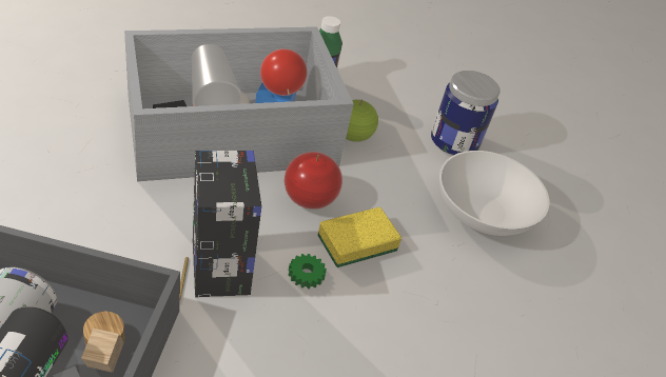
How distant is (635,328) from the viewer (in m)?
0.91

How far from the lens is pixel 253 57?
1080 millimetres

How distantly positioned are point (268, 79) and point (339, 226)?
0.26 metres

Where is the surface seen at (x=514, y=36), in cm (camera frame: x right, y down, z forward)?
(37.0, -31.1, 140.7)

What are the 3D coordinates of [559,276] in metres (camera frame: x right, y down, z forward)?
(0.307, 0.119, 0.949)

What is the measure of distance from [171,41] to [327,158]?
0.31 metres

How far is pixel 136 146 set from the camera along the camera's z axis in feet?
2.96

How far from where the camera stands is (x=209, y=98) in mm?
980

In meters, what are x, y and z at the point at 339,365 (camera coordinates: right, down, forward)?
(0.008, 0.204, 0.792)

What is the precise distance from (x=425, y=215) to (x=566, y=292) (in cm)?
21.3

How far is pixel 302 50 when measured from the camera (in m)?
1.10

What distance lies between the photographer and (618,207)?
1.07 meters

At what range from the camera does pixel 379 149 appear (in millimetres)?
1082

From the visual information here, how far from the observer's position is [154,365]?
0.74 m

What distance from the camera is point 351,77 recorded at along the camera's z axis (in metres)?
1.21
